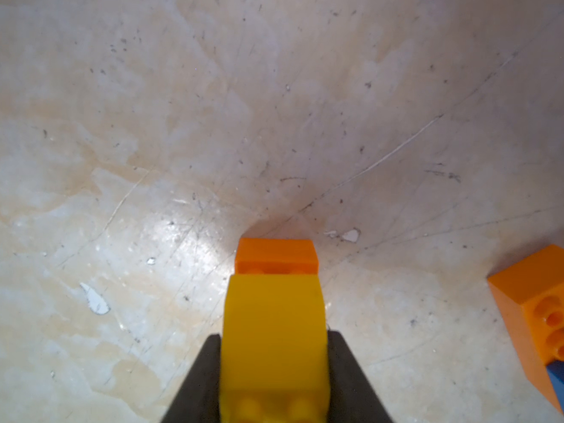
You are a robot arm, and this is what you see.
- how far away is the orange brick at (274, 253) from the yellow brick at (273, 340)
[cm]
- 3.4 centimeters
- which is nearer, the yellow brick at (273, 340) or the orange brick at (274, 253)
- The yellow brick
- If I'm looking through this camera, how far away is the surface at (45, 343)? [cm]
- 13.5 centimeters
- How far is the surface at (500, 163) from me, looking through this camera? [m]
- 0.123 meters
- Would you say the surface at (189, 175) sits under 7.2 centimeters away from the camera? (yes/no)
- No
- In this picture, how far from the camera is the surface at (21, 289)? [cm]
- 12.6 centimeters
